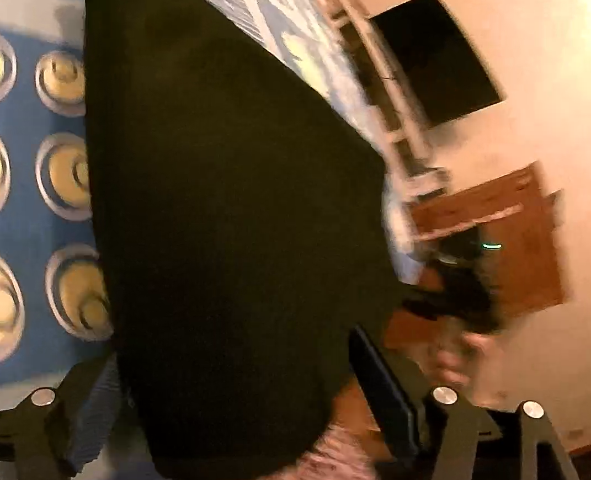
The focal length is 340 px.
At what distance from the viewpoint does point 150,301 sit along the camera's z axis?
0.11 metres

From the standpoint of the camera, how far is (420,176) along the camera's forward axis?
176.6 centimetres

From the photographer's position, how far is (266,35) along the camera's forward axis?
364 mm

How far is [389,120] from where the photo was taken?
1738 millimetres

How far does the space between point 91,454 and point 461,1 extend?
2.68 metres

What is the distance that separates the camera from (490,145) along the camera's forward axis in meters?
1.78

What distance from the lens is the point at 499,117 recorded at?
1735 millimetres

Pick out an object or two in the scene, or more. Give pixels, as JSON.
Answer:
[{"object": "pants", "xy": [232, 224]}]

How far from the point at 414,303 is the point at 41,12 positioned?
42.2cm

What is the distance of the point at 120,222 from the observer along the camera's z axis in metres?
0.11

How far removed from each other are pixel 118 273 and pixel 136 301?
0.01m

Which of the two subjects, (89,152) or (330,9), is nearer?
(89,152)

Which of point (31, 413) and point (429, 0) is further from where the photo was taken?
point (429, 0)

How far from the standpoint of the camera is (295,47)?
0.45 meters

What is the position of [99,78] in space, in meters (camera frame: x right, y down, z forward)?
(-0.079, -0.069, 0.112)

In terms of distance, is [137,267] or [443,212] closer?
[137,267]

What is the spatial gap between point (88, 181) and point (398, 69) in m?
2.04

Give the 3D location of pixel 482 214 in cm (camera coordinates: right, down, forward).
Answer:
(93.0, -12.4, 148.3)
